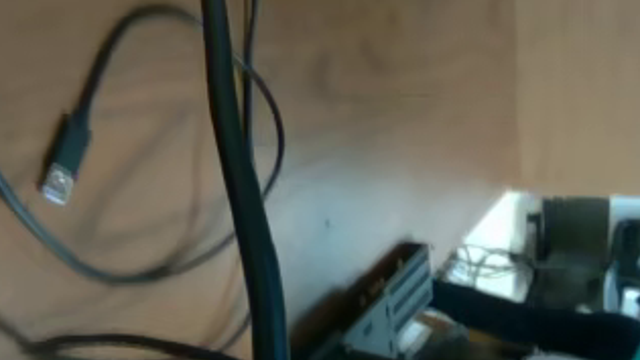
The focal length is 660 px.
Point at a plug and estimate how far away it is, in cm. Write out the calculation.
Position in the image: (64, 159)
Opposite edges: (50, 199), (80, 113)
Apparent span = √((80 - 50)² + (199 - 113)²) = 91 px
True span ≈ 4.5 cm
Distance = focal length × true span / apparent span = 660 × 4.5 / 91 = 32.6 cm
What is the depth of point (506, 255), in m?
3.426
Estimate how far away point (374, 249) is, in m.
0.605
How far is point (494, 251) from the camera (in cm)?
331.4
